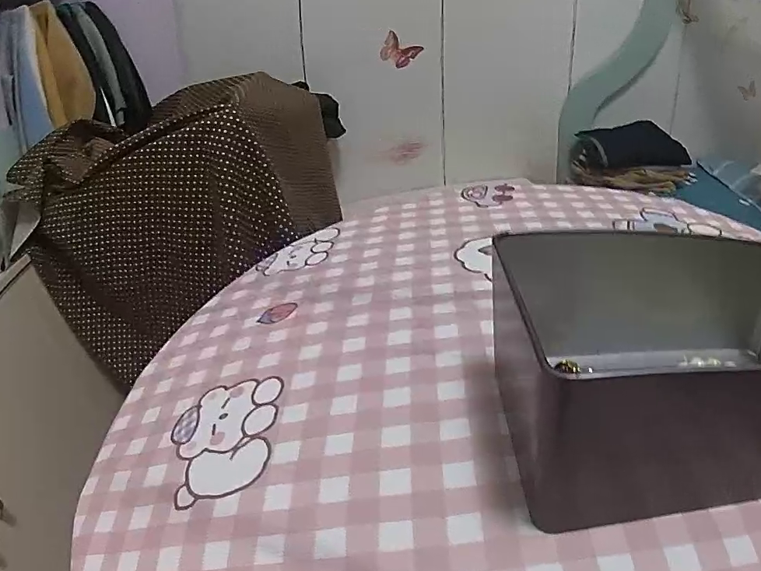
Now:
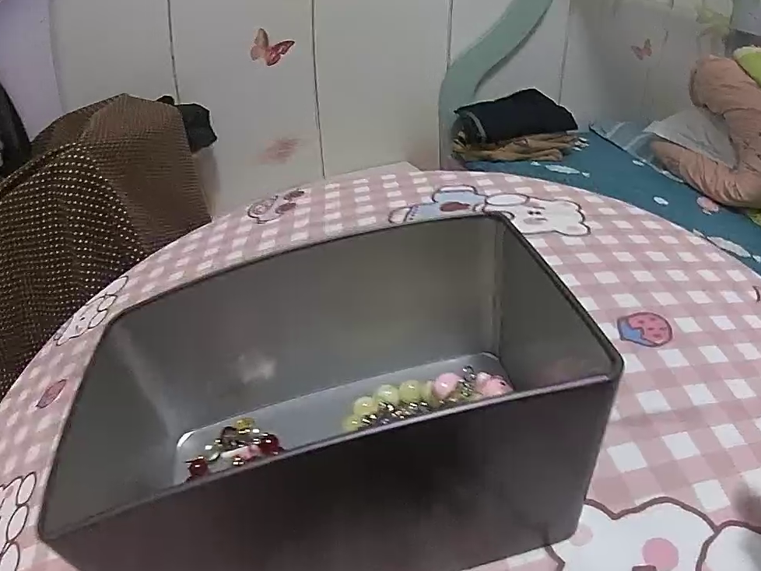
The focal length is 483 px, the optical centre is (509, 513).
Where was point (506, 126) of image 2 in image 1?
[626, 154]
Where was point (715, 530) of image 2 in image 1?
out of view
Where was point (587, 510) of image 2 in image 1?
out of view
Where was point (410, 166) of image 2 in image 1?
[529, 183]
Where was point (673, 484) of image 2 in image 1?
out of view
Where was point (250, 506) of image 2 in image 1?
[744, 398]
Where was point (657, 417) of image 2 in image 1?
out of view
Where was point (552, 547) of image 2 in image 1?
out of view
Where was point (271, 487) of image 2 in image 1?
out of view
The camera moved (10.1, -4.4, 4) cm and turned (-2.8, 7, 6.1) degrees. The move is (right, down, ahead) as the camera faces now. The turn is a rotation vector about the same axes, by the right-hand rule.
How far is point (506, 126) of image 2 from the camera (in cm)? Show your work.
In image 1: (626, 154)
Lens distortion: too large to triangulate
Depth: about 102.0 cm
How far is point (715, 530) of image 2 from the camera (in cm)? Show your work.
In image 1: out of view, so can't triangulate
Depth: about 15.9 cm
